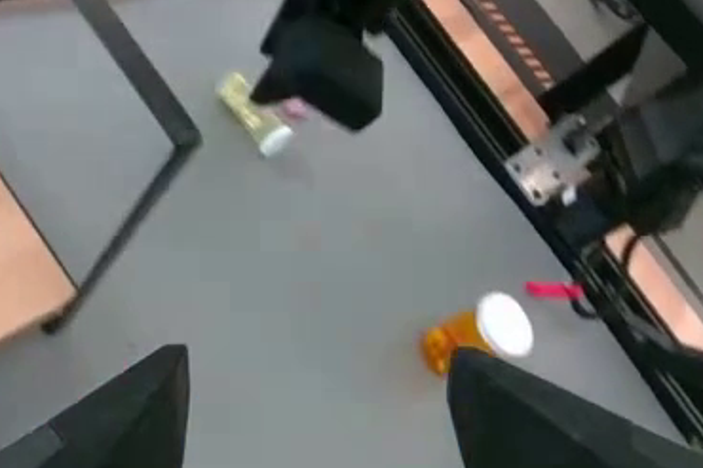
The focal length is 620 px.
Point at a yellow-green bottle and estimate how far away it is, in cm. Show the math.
Location: (266, 126)
Edges: (221, 81), (282, 147)
Apparent span = sqrt((282 - 221)^2 + (147 - 81)^2) = 90 px
Actual span: about 6.6 cm
Distance = focal length * actual span / apparent span = 620 * 6.6 / 90 = 45.5 cm
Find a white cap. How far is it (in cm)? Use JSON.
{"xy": [502, 322], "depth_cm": 40.8}
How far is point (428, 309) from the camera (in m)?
0.472
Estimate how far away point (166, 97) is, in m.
0.190
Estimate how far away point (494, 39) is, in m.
0.699
